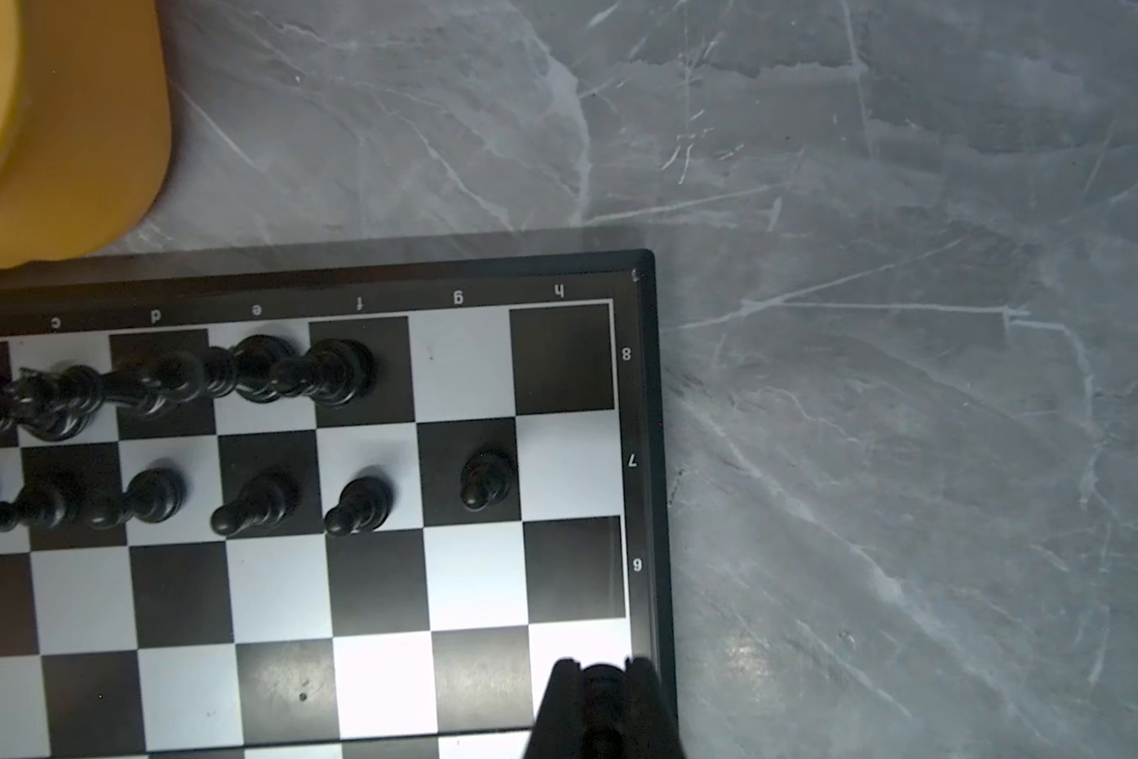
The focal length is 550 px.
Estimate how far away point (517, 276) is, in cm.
17.4
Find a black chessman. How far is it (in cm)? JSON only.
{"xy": [263, 502], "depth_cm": 16.7}
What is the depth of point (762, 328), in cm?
19.1
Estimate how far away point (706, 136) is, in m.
0.189
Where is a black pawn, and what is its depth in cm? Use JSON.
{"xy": [361, 508], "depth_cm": 16.3}
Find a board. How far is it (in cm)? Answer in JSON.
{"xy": [143, 699], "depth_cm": 17.9}
